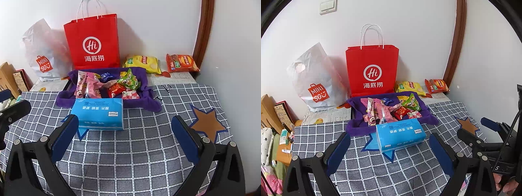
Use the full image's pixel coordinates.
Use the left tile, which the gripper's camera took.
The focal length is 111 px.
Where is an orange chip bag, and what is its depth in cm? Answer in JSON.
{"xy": [181, 63], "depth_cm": 54.5}
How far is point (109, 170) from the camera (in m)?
0.209
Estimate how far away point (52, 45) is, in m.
0.413
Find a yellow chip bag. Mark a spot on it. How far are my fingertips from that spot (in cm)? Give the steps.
Where the fingertips would meet: pixel (126, 114), depth: about 12.9 cm
Yellow chip bag: pixel (142, 63), depth: about 54.0 cm
Ahead = object depth - fingertip depth = 54.0 - 12.9 = 41.1 cm
Right of the fingertips: about 8.5 cm
Down from the fingertips: about -13.8 cm
Total distance = sqrt(ahead^2 + right^2 + down^2) = sqrt(41.1^2 + 8.5^2 + (-13.8)^2) = 44.2 cm
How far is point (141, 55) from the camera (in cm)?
60.4
